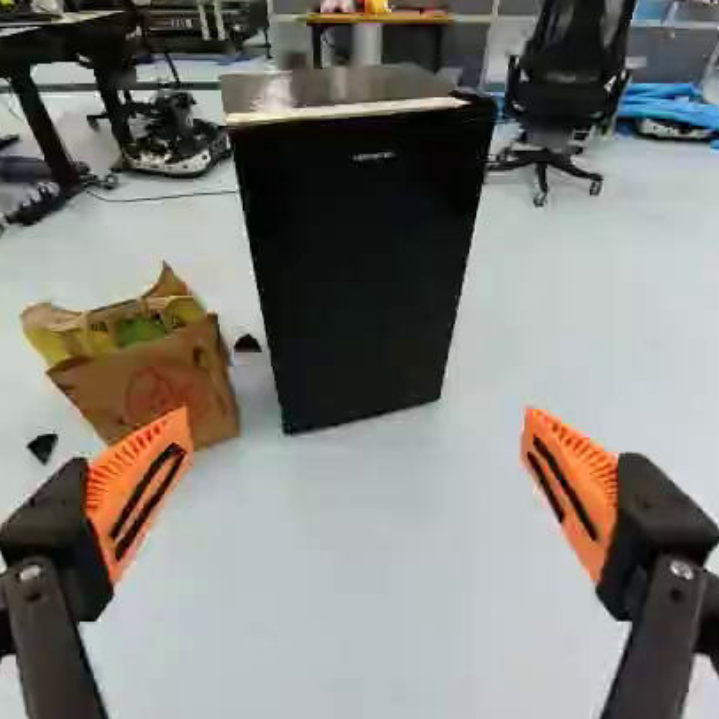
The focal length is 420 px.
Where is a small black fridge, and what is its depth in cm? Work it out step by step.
Position in the image: (360, 248)
Opposite edges: (250, 256), (475, 223)
Size in pixels = √((475 − 250)² + (256 − 223)²) = 227 px
Actual size ≈ 45.1 cm
Depth = focal length × actual size ÷ size in pixels = 420 × 45.1 ÷ 227 = 83.4 cm
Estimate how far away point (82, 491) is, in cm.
12.3
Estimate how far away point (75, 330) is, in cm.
112.2
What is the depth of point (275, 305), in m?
0.861
